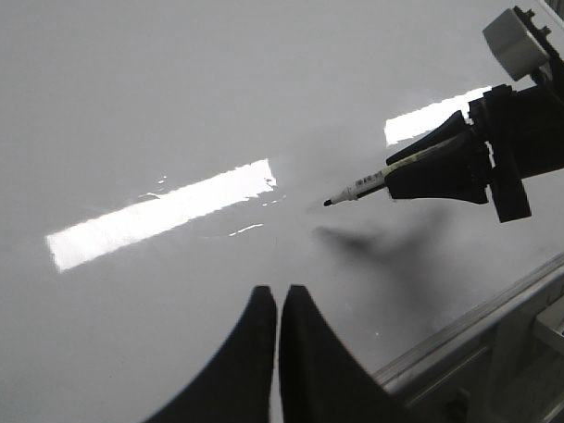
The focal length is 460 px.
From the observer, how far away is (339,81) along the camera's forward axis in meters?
0.494

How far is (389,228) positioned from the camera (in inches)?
17.32

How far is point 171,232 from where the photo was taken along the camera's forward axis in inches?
13.69

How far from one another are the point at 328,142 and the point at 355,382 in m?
0.392

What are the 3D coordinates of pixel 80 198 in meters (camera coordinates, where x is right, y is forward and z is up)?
(-0.145, 0.329, 0.009)

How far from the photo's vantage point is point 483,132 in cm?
31.8

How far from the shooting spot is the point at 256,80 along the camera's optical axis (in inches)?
17.63

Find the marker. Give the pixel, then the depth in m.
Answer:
[362, 185], 0.375 m

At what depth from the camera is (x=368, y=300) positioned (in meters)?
0.395

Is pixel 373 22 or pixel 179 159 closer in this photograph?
pixel 179 159

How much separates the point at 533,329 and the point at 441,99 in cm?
34.7

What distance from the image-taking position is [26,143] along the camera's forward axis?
1.080 feet

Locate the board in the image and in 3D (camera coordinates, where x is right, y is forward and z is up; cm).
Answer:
(168, 78), at (-10.3, 40.6, 12.0)

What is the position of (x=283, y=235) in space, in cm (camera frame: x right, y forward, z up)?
(0.2, 39.2, -2.1)

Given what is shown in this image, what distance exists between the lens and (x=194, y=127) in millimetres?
396

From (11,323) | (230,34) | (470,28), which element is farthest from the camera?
(470,28)

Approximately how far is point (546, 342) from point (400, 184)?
437 millimetres

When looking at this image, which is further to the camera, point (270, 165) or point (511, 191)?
point (270, 165)

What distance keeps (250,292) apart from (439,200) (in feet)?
0.781
